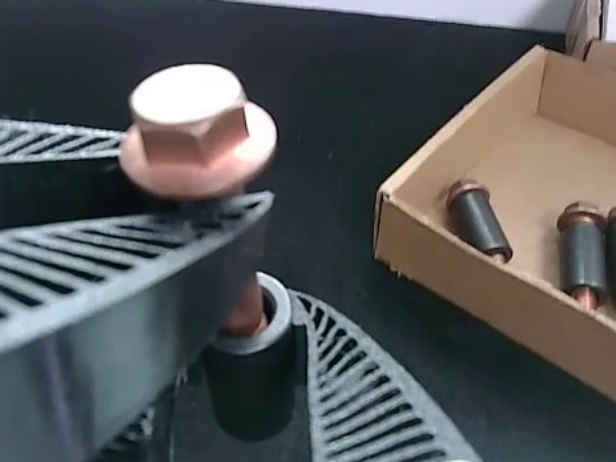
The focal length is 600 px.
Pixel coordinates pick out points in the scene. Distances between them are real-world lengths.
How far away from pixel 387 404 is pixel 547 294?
155 millimetres

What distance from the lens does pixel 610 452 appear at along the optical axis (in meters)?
0.236

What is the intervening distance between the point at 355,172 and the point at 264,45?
6.38 inches

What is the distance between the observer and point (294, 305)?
12.6 cm

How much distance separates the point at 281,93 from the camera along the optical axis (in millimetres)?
408

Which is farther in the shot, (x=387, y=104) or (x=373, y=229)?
(x=387, y=104)

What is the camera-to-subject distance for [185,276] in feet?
0.268

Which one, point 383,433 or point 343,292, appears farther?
point 343,292

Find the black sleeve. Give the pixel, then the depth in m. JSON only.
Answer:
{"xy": [245, 385], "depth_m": 0.122}

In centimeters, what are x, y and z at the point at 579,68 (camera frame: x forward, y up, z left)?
(33.7, 8.8, -14.6)

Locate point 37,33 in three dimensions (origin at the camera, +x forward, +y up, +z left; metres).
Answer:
(0.468, 0.159, 0.218)

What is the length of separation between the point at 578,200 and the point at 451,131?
0.257 ft

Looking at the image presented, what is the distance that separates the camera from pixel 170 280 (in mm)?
79

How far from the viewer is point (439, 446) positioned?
90 millimetres

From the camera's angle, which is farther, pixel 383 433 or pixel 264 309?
pixel 264 309

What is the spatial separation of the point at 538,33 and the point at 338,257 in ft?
0.818

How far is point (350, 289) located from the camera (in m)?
0.290

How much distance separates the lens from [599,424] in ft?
0.799
